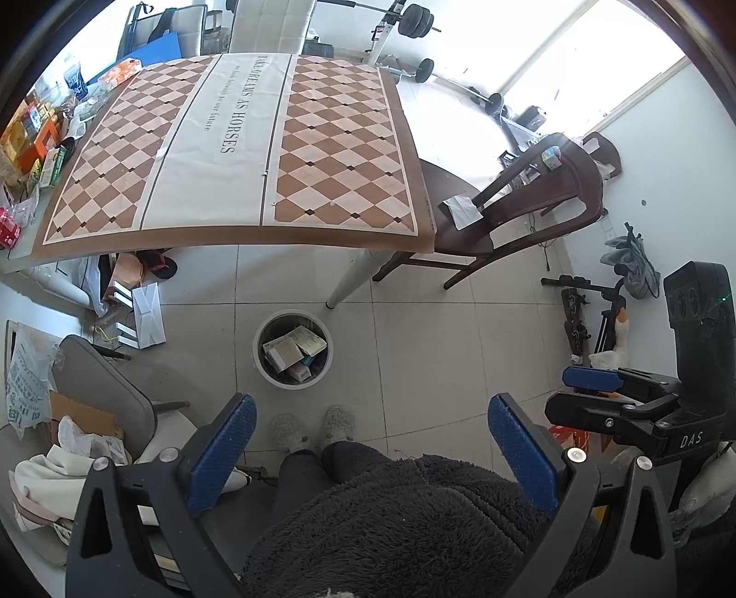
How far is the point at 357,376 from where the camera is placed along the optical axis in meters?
1.176

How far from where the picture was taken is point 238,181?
42.6 centimetres

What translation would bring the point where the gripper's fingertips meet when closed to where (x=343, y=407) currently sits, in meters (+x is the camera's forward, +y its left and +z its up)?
(0.990, 0.110, -0.351)

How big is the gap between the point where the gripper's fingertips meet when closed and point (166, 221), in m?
0.453

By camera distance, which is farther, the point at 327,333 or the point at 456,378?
the point at 456,378

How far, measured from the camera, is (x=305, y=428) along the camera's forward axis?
1.048 metres

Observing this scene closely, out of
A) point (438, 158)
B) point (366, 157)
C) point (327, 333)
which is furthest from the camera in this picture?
point (438, 158)

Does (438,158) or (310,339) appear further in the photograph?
(438,158)

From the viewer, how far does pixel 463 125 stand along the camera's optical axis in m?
1.960

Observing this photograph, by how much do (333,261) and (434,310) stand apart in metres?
0.548

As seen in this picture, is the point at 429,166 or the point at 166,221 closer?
the point at 166,221

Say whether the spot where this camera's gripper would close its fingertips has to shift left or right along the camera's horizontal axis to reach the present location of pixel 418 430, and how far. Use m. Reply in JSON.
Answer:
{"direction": "right", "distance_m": 0.222}

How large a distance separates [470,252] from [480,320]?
1.911 ft

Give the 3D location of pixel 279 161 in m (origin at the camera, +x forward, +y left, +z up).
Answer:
(0.463, 0.171, 0.289)

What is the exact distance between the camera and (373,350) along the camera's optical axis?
4.021 feet

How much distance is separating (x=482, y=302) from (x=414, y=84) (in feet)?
6.777

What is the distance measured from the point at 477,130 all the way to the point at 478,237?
174.6cm

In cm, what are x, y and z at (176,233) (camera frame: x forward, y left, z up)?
(36.9, 31.4, 13.0)

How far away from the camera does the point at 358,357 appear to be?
1195 mm

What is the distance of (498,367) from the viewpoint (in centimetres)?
144.6

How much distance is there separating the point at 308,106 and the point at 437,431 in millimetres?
1341

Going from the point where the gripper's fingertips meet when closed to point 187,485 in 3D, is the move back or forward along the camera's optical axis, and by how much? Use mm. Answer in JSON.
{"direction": "back", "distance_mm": 71}

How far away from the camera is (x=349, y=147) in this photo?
527 mm

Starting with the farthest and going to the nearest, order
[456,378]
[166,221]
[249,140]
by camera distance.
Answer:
[456,378], [249,140], [166,221]

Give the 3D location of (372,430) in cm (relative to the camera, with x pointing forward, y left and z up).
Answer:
(113.8, -1.1, -49.7)

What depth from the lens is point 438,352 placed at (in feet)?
4.377

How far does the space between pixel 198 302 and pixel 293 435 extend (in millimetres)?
652
